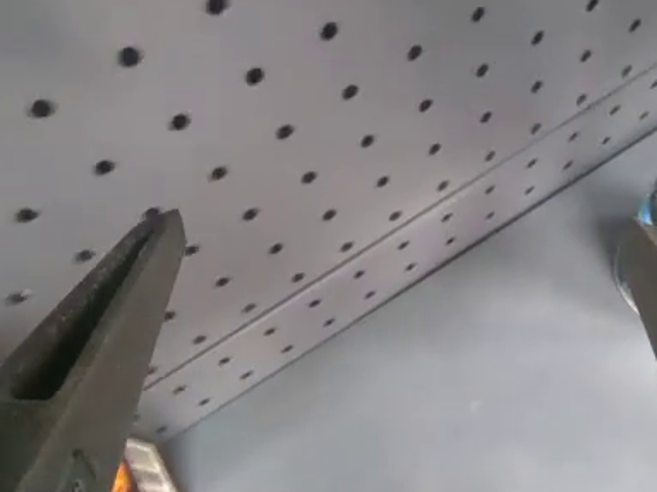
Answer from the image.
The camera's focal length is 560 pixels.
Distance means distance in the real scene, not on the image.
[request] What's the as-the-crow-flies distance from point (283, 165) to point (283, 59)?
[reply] 1.6 inches
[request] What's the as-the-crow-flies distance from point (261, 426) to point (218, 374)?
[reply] 1.5 inches
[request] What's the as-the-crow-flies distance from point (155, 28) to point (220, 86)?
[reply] 1.0 inches
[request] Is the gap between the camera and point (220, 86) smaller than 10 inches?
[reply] yes
